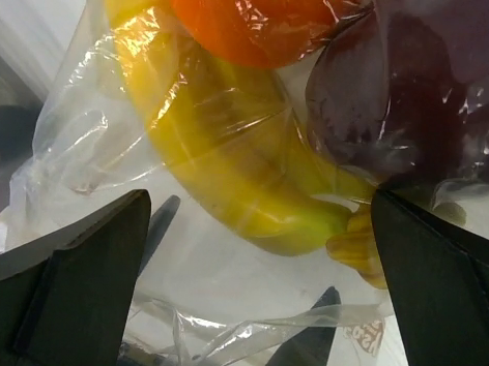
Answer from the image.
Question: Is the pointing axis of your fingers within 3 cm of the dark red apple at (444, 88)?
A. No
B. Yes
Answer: A

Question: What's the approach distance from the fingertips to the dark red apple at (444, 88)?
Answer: 0.7 cm.

